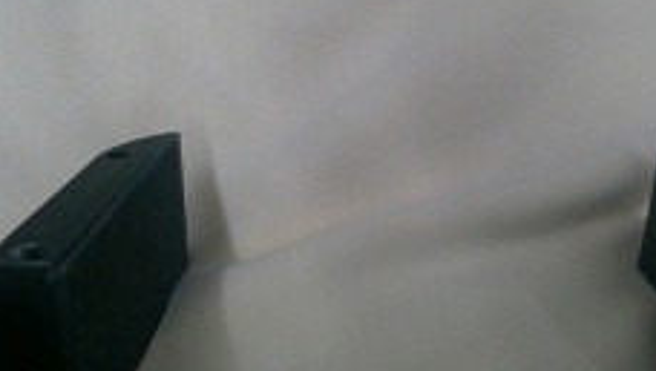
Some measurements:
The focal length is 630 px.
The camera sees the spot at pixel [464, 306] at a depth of 9 cm.
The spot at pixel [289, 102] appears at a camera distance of 11 cm.
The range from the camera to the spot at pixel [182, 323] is 9 cm.
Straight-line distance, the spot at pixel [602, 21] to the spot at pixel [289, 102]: 6 cm.
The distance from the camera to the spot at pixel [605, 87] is 10 cm.
